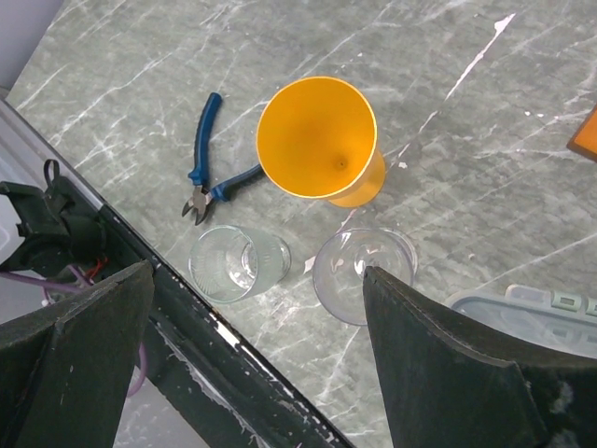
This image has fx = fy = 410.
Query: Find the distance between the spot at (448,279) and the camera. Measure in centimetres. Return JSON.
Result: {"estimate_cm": 40.7}
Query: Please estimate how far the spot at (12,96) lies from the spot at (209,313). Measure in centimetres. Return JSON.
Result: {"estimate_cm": 44.0}
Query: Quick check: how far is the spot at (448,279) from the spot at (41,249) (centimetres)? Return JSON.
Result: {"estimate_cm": 40.6}
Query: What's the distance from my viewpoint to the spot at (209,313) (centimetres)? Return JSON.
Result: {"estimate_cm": 46.9}
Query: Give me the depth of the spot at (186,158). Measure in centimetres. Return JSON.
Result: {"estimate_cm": 48.5}
